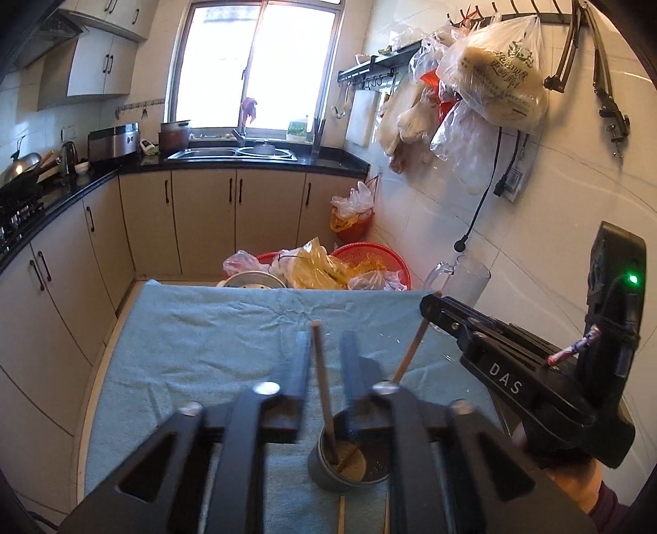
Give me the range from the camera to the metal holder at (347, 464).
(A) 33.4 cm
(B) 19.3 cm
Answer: (B)
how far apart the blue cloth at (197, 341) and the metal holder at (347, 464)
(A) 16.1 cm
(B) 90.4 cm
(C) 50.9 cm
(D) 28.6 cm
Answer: (D)
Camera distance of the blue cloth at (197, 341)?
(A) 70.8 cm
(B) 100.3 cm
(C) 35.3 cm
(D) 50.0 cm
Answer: (C)
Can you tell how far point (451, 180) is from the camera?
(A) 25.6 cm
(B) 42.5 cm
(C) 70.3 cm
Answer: (C)
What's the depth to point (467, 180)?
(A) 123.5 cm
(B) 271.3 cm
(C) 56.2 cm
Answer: (C)
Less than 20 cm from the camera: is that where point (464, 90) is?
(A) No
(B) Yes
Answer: (A)
